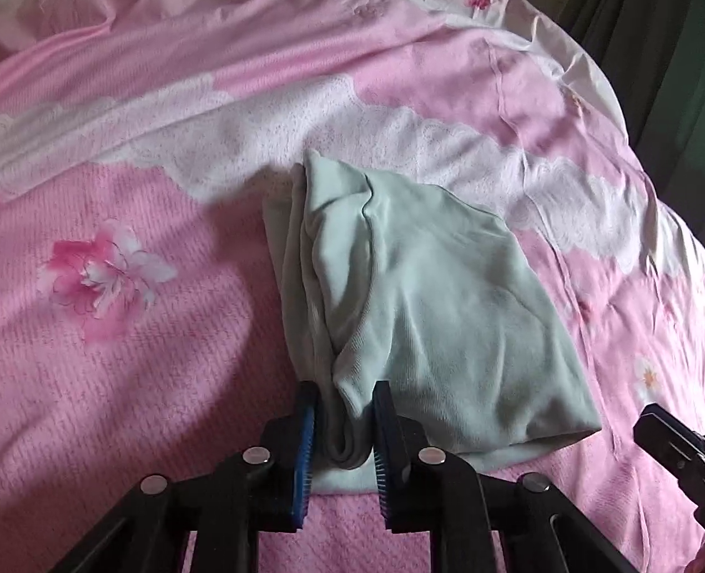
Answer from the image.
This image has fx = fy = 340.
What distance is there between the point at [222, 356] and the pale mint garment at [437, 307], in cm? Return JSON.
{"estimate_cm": 9.3}
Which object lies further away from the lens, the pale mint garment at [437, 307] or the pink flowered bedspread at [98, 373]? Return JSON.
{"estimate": "pale mint garment"}
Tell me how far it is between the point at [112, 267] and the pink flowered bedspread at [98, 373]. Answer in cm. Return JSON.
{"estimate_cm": 5.6}
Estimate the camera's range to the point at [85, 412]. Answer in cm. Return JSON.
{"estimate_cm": 9.2}
